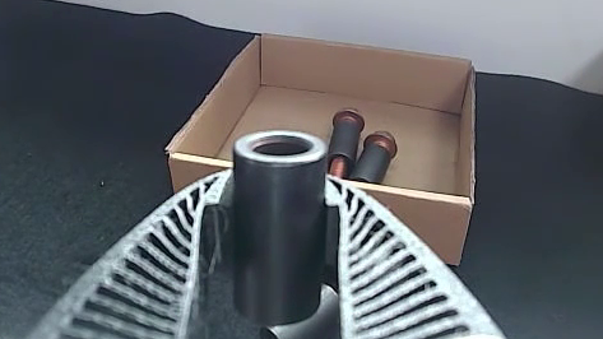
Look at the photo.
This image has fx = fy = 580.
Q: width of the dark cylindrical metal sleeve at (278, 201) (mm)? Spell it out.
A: nineteen millimetres
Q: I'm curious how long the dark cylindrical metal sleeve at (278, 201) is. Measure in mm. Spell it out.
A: forty millimetres
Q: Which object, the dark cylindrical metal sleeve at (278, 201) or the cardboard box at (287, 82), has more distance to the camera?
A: the cardboard box
